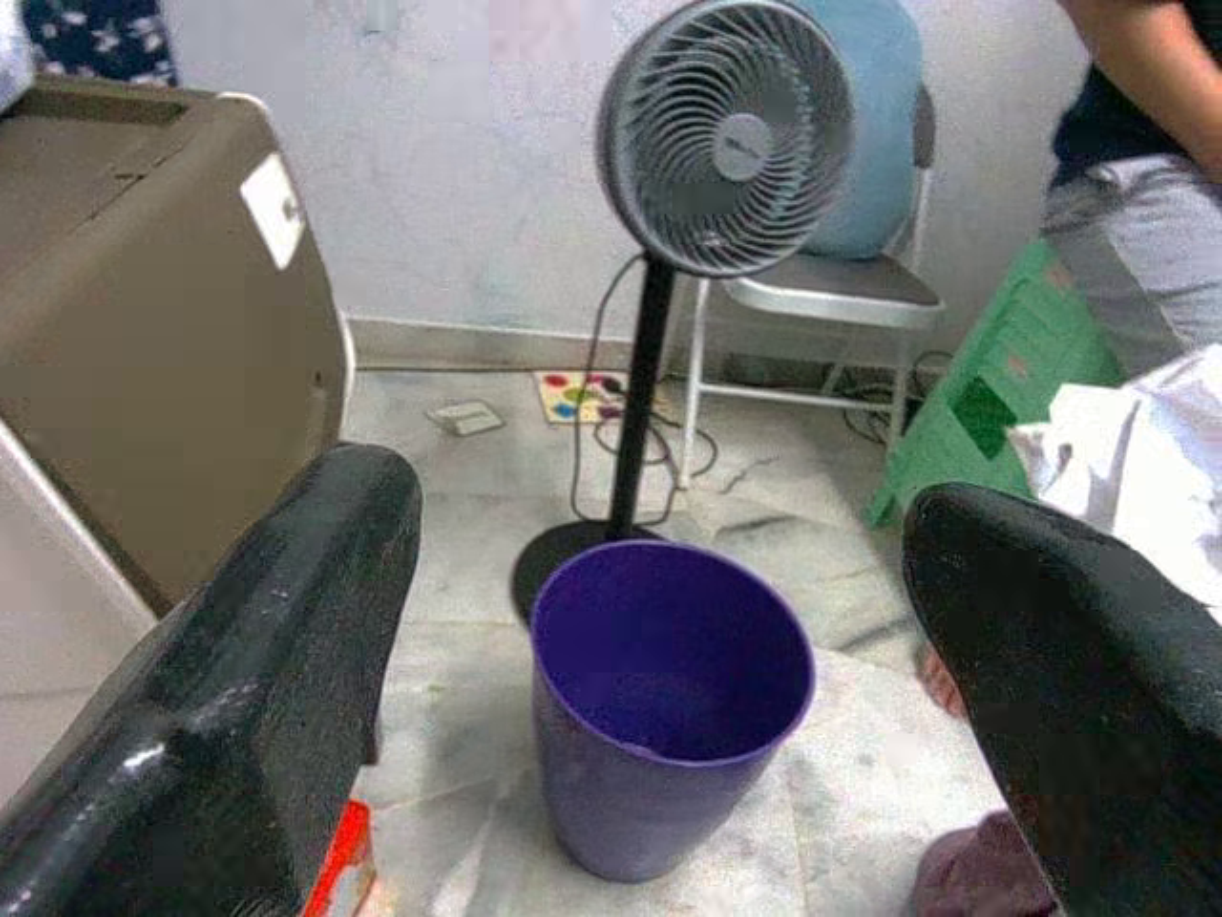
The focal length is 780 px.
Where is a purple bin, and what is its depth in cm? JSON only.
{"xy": [673, 663], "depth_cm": 90.2}
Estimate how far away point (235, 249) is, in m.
0.404
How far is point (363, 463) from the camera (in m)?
0.088
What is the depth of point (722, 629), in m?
0.859
